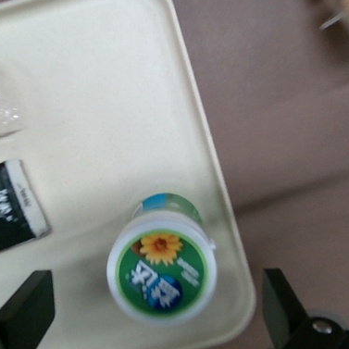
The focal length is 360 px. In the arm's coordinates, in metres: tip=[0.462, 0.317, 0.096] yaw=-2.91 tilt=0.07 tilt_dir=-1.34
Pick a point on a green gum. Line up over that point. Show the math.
Green gum: pixel (161, 268)
Going straight down, the gripper lands at: (163, 257)
Gap right in the image: about -0.001 m
Gap up in the image: about -0.006 m
Image right, in the arm's axes = (cos(yaw), sin(yaw)) = (cos(-2.91), sin(-2.91)) = (-0.973, -0.230)
Image up, in the arm's axes = (-sin(yaw), cos(yaw)) = (0.230, -0.973)
Move = gap right * image right + gap up * image up = -0.001 * (-0.973, -0.230) + (-0.006) * (0.230, -0.973) = (0.000, 0.006) m
Goal = tip + move = (0.462, 0.317) + (0.000, 0.006) = (0.462, 0.323) m
Distance to move = sqrt(0.000^2 + 0.006^2) = 0.006 m
Lined up before moving (within 0.02 m)? 0.006 < 0.02, so yes
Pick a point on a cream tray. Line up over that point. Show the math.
Cream tray: pixel (96, 94)
Going straight down, the gripper lands at: (163, 257)
Gap right in the image: about -0.050 m
Gap up in the image: about 0.087 m
Image right, in the arm's axes = (cos(yaw), sin(yaw)) = (cos(-2.91), sin(-2.91)) = (-0.973, -0.230)
Image up, in the arm's axes = (-sin(yaw), cos(yaw)) = (0.230, -0.973)
Move = gap right * image right + gap up * image up = -0.050 * (-0.973, -0.230) + 0.087 * (0.230, -0.973) = (0.069, -0.073) m
Goal = tip + move = (0.462, 0.317) + (0.069, -0.073) = (0.531, 0.244) m
Distance to move = sqrt(0.069^2 + (-0.073)^2) = 0.100 m
Lined up before moving (within 0.02 m)? 0.100 >= 0.02, so no
